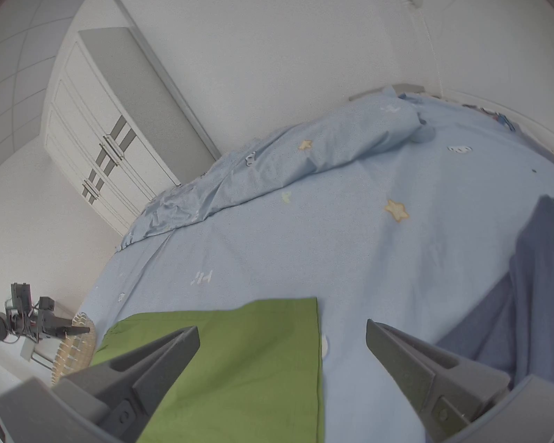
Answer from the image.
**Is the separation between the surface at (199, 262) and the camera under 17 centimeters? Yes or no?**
No.

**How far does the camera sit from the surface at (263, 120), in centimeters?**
Close to 129.9 centimeters.

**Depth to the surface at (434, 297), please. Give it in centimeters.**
It's about 12.2 centimeters away.

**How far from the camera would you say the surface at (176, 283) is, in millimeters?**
Somewhere near 333 millimeters.

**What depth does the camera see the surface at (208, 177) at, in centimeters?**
63.2 centimeters, roughly.

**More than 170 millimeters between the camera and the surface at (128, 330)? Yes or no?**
Yes.

